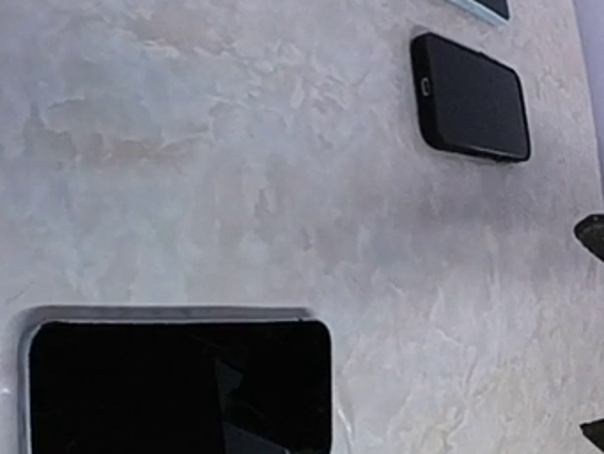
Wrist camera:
Distance from pixel (436, 256) to pixel (146, 259), in millimetres? No need to be exact.
205 mm.

Distance from pixel (183, 410) to pixel (477, 313), in millimetres? No need to be exact.
248 mm.

Distance from pixel (137, 54) to pixel (298, 339), in millimetres? No need to be exact.
141 mm.

